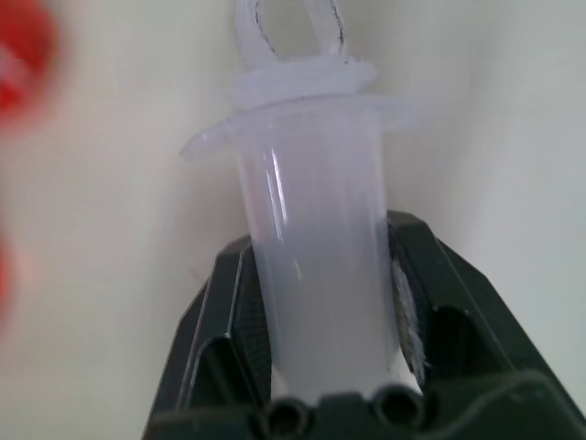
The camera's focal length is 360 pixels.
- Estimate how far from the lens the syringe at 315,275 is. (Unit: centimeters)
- 7.7 centimeters
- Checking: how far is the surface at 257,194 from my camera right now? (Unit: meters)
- 0.080 meters
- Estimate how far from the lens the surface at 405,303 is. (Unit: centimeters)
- 7.4 centimeters
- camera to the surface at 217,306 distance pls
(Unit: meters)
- 0.066 meters
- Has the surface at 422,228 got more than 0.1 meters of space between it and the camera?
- no
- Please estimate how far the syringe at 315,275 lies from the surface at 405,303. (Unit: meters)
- 0.019 meters
